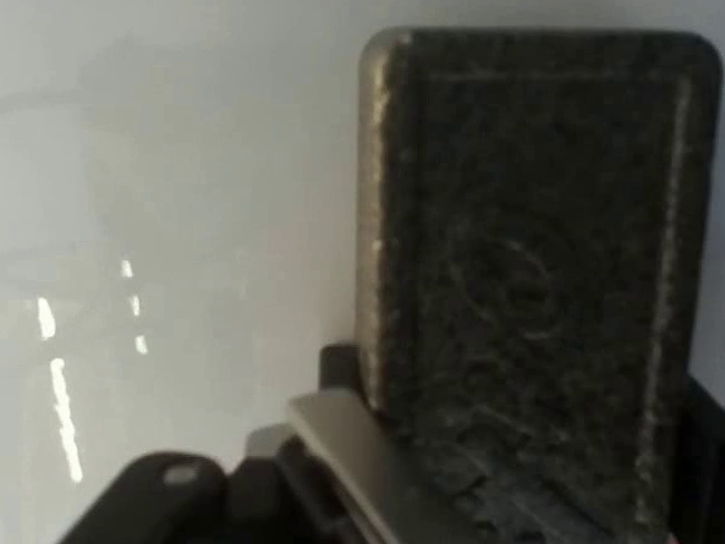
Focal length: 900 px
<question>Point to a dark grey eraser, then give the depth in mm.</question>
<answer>(537, 210), 130 mm</answer>
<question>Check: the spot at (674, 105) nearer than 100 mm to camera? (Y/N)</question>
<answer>N</answer>
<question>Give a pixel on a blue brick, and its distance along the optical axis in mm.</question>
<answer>not in view</answer>
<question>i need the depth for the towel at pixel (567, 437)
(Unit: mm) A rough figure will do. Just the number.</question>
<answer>towel not visible</answer>
